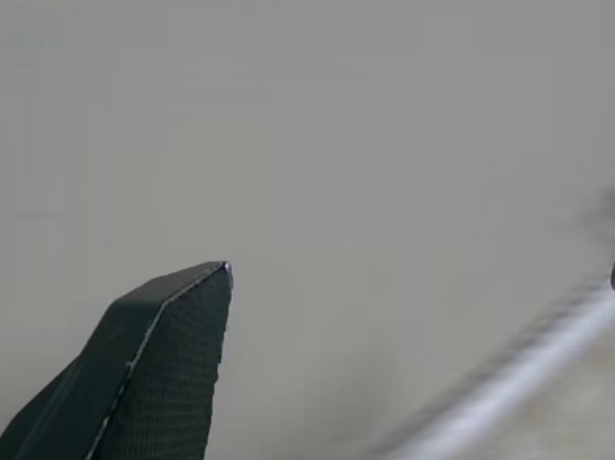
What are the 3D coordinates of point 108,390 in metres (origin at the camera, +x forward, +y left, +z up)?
(0.066, 0.020, -0.017)

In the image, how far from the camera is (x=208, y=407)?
3.68 inches

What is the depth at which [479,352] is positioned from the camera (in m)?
0.186

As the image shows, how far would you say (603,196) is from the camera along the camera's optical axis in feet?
0.791

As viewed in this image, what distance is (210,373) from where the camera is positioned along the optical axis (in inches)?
3.73

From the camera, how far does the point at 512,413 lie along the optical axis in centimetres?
16.9

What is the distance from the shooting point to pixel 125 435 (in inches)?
2.59

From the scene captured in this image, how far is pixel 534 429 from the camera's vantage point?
164 mm

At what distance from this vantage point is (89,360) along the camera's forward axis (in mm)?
70

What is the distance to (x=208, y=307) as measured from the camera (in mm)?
95
